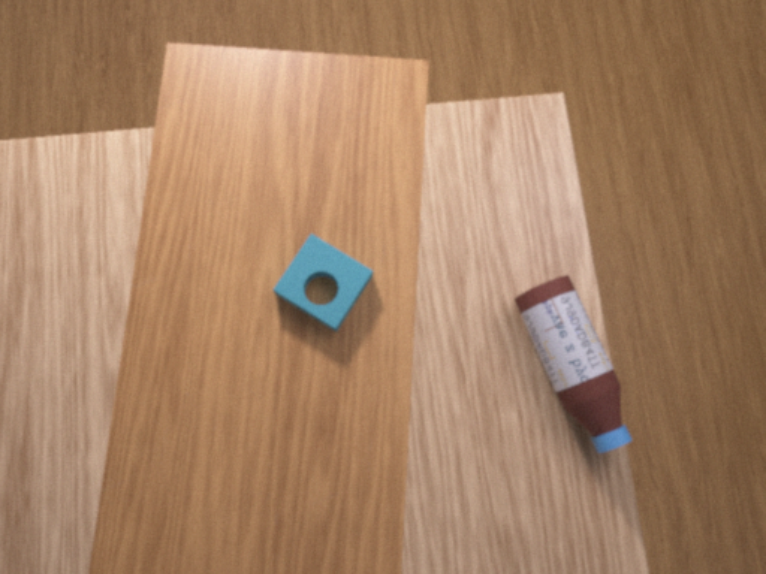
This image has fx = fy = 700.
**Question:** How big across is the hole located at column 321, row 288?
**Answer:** 1.2 inches

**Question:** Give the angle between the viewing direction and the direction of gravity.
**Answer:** 13°

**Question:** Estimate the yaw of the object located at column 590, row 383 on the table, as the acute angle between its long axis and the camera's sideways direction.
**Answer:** 68°

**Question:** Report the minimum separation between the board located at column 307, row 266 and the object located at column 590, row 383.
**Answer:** 5.0 inches

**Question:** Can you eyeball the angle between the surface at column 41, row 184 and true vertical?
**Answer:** 90°

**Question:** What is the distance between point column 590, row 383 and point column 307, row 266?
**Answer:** 10.2 inches

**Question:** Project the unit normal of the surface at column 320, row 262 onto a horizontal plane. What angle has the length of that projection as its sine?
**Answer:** 0°

